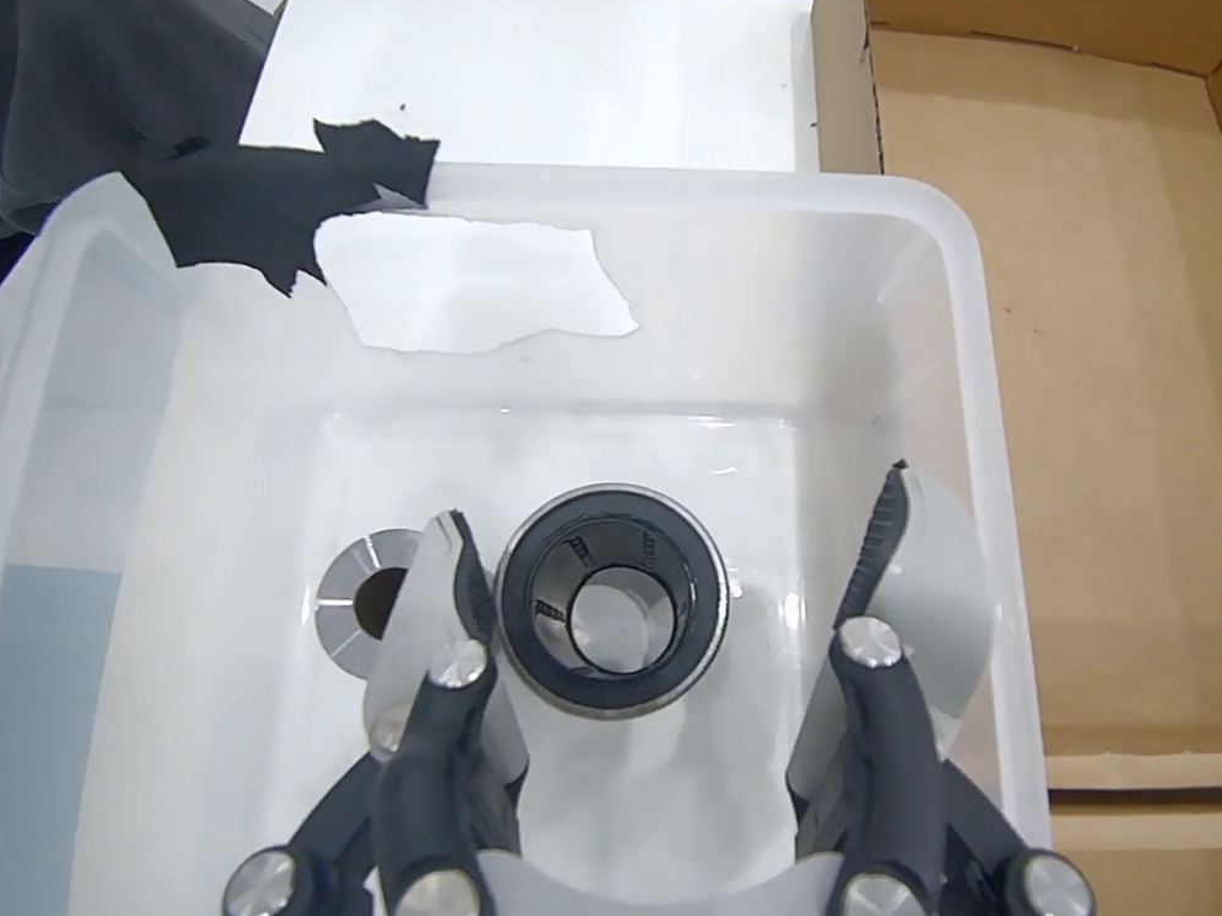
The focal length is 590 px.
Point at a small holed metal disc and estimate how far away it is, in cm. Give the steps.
Pixel: (359, 588)
Opposite edges: (333, 660), (380, 531)
Size in pixels = sqrt((380 - 333)^2 + (660 - 531)^2) = 137 px
Actual size: about 3.3 cm
Distance = focal length * actual size / size in pixels = 590 * 3.3 / 137 = 14.2 cm
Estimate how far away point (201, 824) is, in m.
0.172
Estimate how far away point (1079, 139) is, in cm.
25.3
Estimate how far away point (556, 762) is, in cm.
18.5
